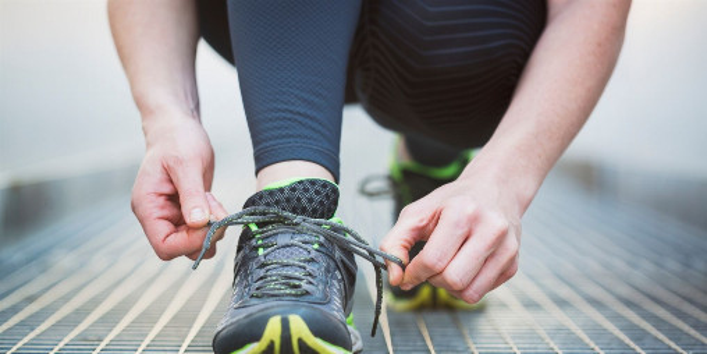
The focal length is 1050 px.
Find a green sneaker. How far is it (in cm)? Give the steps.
Position in the image: (404, 195)
Endpoints: (411, 160), (423, 307)
Span in the image = √((423 − 411)² + (307 − 160)²) = 147 px
Real span ≈ 14.8 cm
Distance = focal length × real span / span in the image = 1050 × 14.8 / 147 = 105.7 cm
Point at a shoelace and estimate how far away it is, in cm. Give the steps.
Position in the image: (315, 229)
Endpoints: (212, 223), (404, 268)
Span in the image = √((404 − 212)² + (268 − 223)²) = 197 px
Real span ≈ 12.5 cm
Distance = focal length × real span / span in the image = 1050 × 12.5 / 197 = 66.6 cm
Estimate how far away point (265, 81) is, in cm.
69.9
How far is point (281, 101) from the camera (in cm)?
69.1
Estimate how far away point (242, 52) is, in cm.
71.7
